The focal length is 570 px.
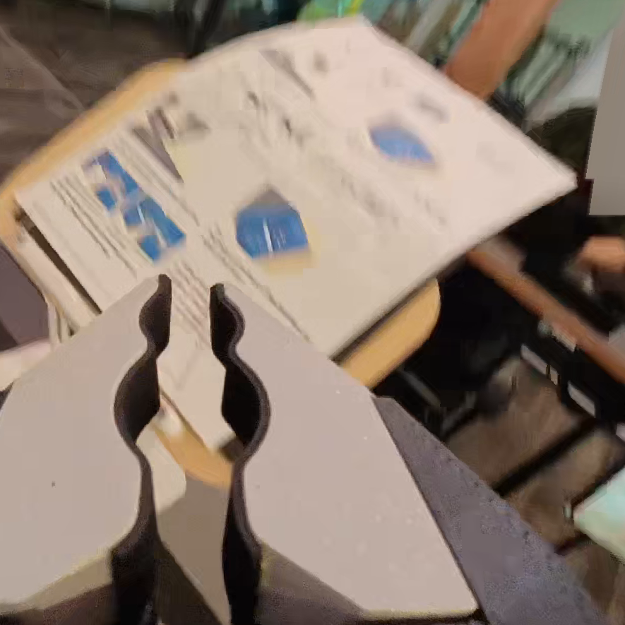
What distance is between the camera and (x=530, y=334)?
1.592 meters

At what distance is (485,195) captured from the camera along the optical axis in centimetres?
50.3

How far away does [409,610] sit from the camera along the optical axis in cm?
6.6

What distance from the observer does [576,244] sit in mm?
1631

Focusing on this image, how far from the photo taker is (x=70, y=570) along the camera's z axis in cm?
6.1

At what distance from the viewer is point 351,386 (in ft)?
0.330
